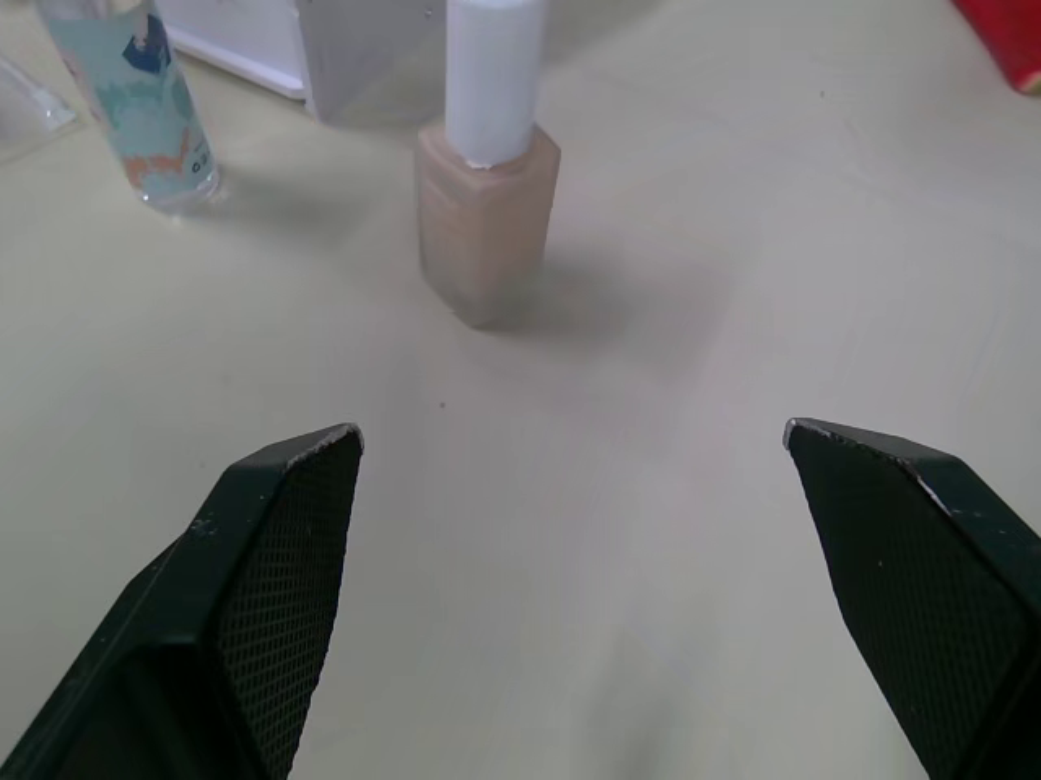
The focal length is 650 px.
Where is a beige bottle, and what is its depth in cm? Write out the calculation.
Position in the image: (485, 163)
Edges: (417, 164), (558, 164)
Size in pixels = 558 - 417 = 141 px
Physical size ≈ 4.1 cm
Depth = focal length × physical size / size in pixels = 650 × 4.1 / 141 = 18.9 cm
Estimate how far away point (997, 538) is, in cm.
6.3
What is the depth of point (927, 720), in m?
0.069
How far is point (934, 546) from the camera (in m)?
0.067
